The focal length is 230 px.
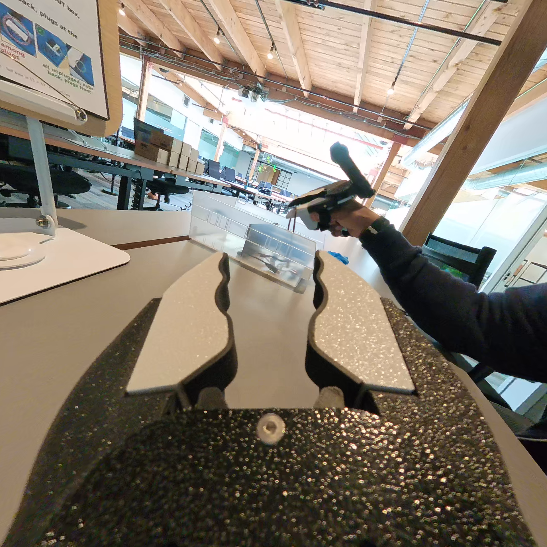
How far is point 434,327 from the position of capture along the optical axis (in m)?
0.457

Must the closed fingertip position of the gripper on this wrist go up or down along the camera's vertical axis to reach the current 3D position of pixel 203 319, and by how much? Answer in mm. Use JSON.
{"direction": "down", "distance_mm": 28}

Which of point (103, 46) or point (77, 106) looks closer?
point (77, 106)

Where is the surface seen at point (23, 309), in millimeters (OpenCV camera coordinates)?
(-212, 31, 194)

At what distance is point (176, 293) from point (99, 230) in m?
0.395

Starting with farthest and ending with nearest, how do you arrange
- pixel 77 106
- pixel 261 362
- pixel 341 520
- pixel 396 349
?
pixel 77 106 > pixel 261 362 > pixel 396 349 > pixel 341 520

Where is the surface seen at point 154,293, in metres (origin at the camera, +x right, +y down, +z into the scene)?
(-0.147, 0.024, 0.283)

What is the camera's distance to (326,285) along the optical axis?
97mm

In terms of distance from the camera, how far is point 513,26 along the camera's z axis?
130.2 cm

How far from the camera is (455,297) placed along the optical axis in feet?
1.455

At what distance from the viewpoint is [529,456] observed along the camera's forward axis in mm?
259

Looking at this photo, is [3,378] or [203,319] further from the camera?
[3,378]

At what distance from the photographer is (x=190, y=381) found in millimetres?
62

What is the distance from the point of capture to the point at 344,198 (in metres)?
0.469

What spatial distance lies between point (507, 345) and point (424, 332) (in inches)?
4.95

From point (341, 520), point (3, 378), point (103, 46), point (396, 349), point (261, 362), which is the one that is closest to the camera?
point (341, 520)

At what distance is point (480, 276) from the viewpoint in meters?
0.863

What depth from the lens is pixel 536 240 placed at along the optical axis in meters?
2.276

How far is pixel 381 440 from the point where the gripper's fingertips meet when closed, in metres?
0.108

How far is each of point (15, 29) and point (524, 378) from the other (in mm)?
839

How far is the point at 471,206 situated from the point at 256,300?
461.9cm

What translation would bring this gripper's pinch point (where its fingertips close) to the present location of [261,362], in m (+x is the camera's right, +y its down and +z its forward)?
(-0.012, 0.104, 0.096)

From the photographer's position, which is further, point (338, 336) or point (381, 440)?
point (338, 336)

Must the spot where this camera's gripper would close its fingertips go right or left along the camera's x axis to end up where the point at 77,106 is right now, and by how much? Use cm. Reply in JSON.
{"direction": "left", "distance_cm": 23.7}

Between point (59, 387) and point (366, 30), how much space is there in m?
4.622

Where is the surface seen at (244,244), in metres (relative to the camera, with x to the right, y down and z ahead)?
(-0.059, -0.061, 0.473)

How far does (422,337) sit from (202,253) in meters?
0.429
